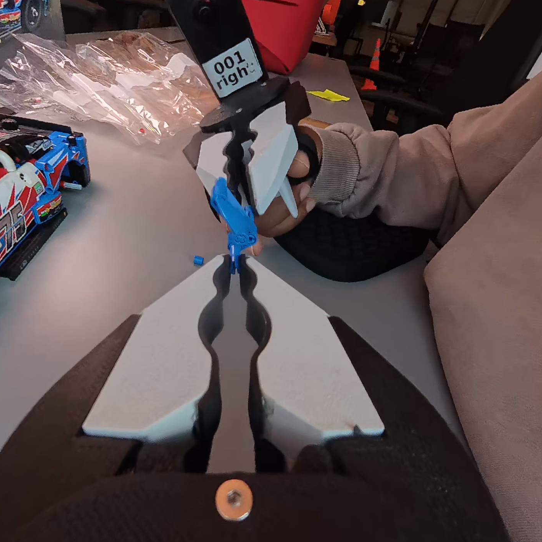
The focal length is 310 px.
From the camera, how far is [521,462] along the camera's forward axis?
178mm

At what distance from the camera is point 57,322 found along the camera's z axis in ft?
0.64

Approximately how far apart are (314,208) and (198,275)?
0.28 m

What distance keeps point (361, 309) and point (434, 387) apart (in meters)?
0.08

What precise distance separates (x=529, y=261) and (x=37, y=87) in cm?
60.6

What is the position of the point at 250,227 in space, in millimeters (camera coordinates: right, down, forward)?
(-11, -19, 139)

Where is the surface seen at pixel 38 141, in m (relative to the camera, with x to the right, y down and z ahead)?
(-0.207, -0.114, 0.259)

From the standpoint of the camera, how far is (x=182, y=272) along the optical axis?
0.863 feet

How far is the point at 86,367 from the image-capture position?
7.2 cm

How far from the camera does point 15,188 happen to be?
22.6 cm

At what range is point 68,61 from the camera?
16.71 inches

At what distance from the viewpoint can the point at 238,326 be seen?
0.764 feet

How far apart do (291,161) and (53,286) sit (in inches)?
7.57

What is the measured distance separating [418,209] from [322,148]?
5.58 inches

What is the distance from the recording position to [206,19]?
217 mm

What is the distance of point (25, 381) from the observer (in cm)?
16.1

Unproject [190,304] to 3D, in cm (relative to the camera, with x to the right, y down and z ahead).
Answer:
(-2.7, 1.1, 9.8)
